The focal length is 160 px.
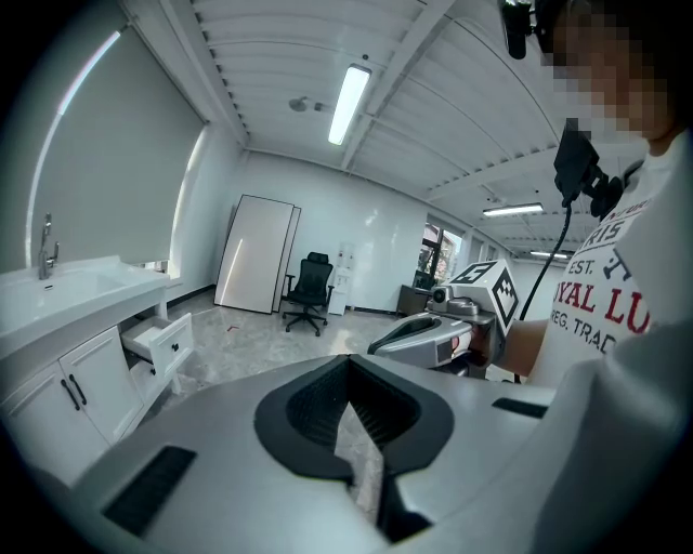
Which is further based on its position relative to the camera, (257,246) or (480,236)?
(480,236)

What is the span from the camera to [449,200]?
341.5cm

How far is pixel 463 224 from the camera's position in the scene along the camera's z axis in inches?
166.89

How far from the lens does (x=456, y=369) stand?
0.473 ft

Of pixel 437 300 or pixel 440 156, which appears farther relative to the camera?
pixel 440 156

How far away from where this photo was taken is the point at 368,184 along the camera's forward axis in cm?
323.6

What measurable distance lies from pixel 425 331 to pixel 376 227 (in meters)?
3.44

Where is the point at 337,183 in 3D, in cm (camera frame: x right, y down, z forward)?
(-19.9, -190.8, 306.4)

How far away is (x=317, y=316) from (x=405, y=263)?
7.828 ft

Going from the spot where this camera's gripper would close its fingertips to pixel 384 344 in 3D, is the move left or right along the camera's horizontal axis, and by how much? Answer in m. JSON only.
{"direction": "right", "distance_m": 0.027}

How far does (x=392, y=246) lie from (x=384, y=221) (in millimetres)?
575

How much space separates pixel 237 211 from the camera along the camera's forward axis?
92.08 inches

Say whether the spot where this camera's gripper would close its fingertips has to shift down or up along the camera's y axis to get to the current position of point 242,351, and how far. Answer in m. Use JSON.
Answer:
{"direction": "down", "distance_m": 0.690}

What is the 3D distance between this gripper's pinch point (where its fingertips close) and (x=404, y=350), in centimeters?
5.2

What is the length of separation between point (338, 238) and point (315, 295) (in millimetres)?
1303

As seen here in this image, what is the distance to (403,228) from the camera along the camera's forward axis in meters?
3.56

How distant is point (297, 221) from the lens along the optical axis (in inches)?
109.18

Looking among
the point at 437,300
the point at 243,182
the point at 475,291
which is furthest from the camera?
the point at 243,182

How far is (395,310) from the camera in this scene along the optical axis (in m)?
3.78

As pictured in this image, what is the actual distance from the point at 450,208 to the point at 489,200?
1076 mm

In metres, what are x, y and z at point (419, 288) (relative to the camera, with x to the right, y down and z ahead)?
(1.735, 0.287, 3.704)

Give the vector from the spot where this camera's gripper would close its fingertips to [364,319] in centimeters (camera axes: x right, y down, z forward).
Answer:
(32.9, 79.3, 299.2)

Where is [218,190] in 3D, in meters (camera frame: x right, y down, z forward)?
(-2.226, -1.482, 2.193)

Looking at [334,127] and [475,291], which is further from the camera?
[334,127]

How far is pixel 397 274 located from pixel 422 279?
957mm

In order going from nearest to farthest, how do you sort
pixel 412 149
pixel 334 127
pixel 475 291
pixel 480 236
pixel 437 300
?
pixel 475 291 → pixel 437 300 → pixel 334 127 → pixel 412 149 → pixel 480 236

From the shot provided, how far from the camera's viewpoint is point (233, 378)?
40.07 inches
